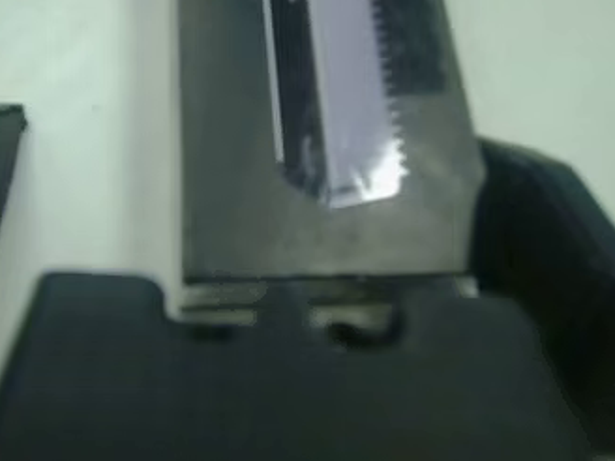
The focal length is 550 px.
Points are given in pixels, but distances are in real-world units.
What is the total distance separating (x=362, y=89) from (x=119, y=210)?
53 millimetres

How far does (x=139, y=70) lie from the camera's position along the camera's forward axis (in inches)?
4.62

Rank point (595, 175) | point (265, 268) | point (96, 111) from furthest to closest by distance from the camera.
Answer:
point (595, 175) → point (96, 111) → point (265, 268)

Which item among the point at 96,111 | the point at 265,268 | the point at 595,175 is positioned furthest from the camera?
the point at 595,175

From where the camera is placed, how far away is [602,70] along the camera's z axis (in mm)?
153

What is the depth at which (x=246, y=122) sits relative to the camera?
98mm

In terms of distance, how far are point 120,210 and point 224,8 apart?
1.77 inches

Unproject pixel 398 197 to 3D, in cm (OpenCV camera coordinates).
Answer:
(1.5, -0.5, 9.3)

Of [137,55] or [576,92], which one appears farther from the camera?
[576,92]

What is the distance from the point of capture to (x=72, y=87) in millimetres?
112

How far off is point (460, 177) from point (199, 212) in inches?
1.69

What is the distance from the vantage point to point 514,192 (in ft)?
0.288

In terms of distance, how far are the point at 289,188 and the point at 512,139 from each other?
0.069 m

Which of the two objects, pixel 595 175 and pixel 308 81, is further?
pixel 595 175

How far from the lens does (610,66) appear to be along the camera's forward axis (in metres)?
0.154

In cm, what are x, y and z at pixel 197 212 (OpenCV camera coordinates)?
(-1.9, -0.3, 9.2)

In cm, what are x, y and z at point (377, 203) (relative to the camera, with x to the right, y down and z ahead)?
(1.1, -0.5, 9.4)

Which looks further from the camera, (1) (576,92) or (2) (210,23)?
(1) (576,92)

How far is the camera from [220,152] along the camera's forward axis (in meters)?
0.095

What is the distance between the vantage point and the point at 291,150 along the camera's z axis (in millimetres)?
97

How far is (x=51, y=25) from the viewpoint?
0.376ft

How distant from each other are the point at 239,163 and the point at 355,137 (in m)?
0.021

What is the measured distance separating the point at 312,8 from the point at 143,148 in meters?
0.045
